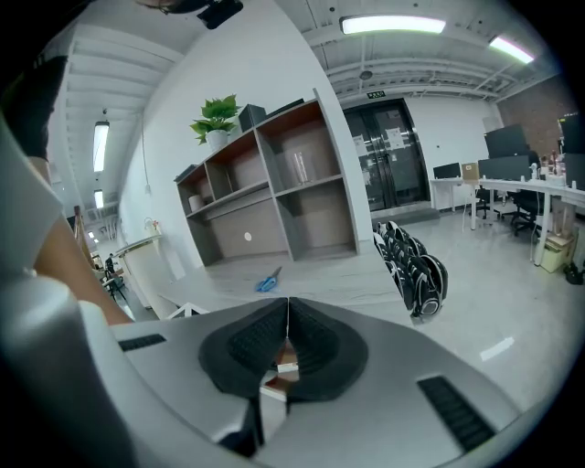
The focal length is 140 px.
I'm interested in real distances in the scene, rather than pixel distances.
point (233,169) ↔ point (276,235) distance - 42.2 centimetres.
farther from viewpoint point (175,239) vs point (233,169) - Point (175,239).
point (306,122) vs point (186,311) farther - Point (306,122).
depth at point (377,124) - 230.7 centimetres.
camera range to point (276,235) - 69.5 centimetres.
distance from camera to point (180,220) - 98.9 centimetres.
